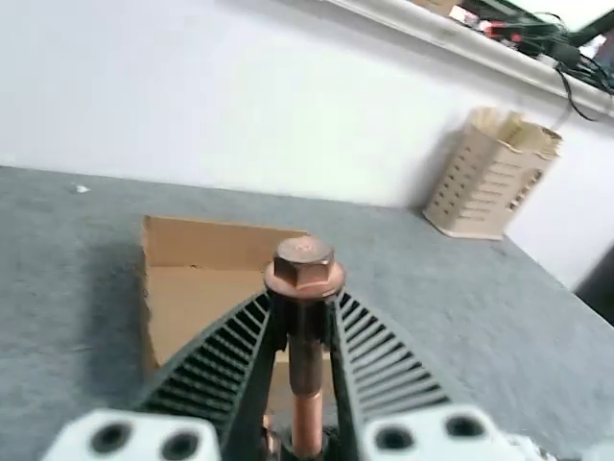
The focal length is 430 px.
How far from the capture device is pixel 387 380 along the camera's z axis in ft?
0.287

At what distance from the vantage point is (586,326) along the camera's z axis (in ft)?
1.957

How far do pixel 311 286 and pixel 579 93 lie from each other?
0.793 metres

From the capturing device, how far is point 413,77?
0.574 metres

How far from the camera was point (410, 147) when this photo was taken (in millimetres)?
644

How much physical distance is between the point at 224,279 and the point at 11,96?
256mm

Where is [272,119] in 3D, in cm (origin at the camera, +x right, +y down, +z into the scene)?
(-4.1, -13.4, 52.2)

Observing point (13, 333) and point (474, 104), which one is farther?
point (474, 104)

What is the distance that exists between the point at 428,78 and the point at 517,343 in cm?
35.3

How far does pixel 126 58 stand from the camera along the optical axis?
418mm

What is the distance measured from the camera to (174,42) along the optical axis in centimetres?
42.9

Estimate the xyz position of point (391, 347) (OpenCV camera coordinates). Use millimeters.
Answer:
(19, 26, 97)

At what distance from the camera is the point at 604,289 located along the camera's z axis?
1234 millimetres

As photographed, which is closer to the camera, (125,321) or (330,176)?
(125,321)

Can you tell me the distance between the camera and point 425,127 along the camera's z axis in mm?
633

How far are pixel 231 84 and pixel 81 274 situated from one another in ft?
0.828

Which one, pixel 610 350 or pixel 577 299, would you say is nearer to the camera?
pixel 610 350

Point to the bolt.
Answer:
(305, 275)
